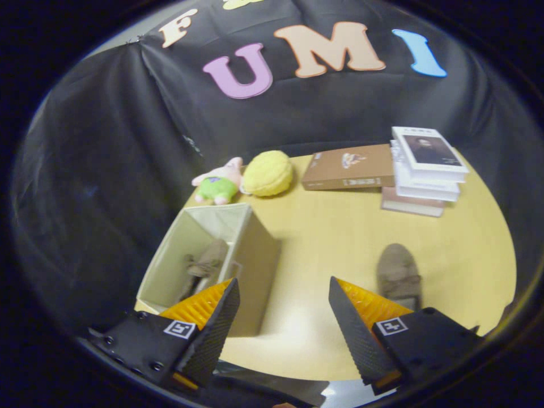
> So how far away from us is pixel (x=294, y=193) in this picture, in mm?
It's roughly 587 mm from the lens.
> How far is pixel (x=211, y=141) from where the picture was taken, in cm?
Somewhere near 98.6 cm.
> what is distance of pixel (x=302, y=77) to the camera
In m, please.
Approximately 0.604 m.
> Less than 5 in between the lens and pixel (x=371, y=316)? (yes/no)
yes
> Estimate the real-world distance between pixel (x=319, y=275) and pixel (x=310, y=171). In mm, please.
roughly 359 mm
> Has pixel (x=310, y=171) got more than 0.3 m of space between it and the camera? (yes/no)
yes
